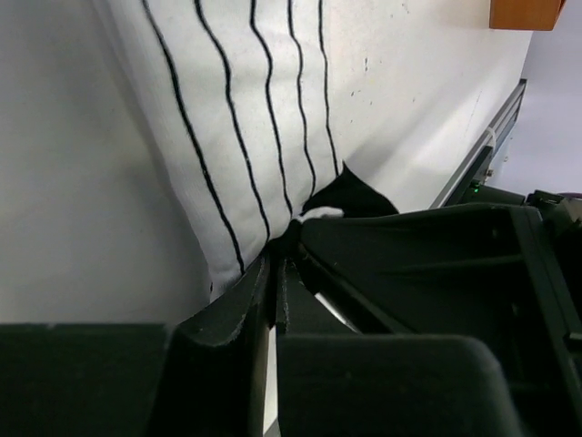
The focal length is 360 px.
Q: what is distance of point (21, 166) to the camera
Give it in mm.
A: 74 millimetres.
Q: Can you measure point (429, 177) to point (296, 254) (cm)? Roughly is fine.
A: 22 centimetres.
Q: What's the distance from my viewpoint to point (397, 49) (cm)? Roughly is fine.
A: 19 centimetres.
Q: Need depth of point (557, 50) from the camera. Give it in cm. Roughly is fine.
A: 52 centimetres.
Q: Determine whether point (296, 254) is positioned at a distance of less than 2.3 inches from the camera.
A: No.
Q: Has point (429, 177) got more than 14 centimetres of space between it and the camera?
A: Yes.
